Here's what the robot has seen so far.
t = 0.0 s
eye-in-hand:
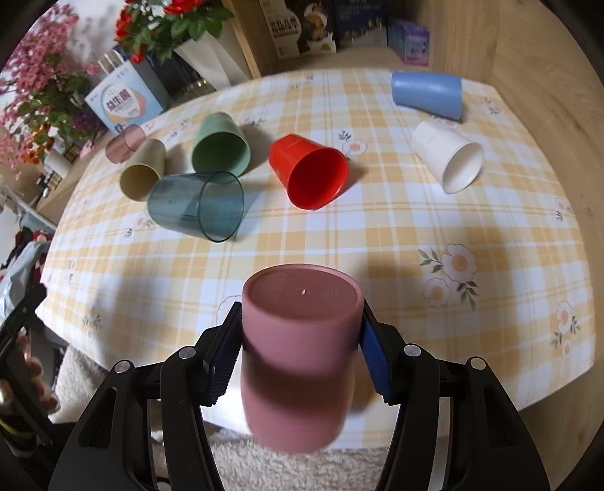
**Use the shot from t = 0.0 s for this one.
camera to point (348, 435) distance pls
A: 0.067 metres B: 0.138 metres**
B: 0.138 metres

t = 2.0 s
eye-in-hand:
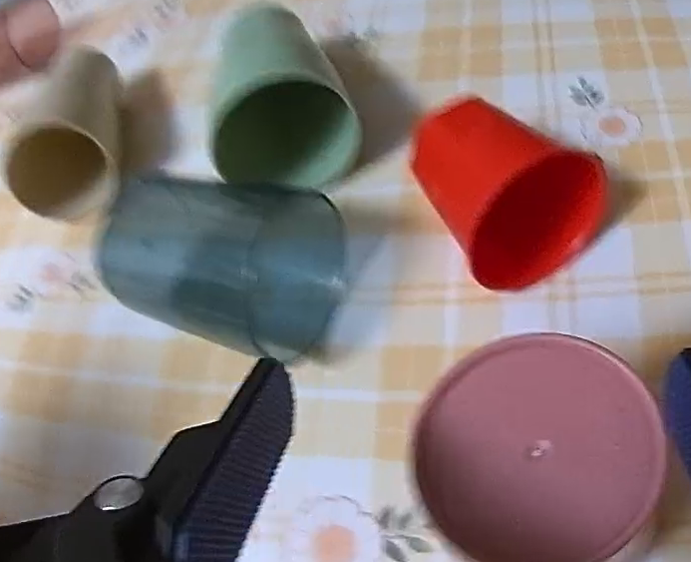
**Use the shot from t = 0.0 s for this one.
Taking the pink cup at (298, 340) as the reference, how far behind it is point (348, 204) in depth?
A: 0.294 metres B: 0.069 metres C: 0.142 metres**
C: 0.142 metres

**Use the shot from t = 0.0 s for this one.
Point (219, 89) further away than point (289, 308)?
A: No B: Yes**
B: Yes

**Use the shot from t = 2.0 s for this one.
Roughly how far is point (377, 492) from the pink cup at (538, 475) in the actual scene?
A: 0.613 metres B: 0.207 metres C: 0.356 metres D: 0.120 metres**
D: 0.120 metres

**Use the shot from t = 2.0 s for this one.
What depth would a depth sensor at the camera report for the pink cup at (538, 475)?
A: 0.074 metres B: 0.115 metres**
B: 0.115 metres

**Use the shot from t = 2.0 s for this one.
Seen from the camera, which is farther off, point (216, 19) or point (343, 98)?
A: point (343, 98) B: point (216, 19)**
B: point (216, 19)

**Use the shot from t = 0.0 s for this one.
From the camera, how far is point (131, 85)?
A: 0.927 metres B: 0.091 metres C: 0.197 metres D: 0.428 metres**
D: 0.428 metres

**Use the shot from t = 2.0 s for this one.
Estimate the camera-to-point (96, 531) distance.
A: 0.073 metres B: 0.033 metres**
A: 0.073 metres

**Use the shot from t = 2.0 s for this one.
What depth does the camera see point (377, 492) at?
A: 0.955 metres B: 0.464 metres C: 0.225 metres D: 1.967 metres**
C: 0.225 metres

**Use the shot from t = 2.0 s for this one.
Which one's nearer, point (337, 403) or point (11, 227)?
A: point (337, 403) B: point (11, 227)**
A: point (337, 403)

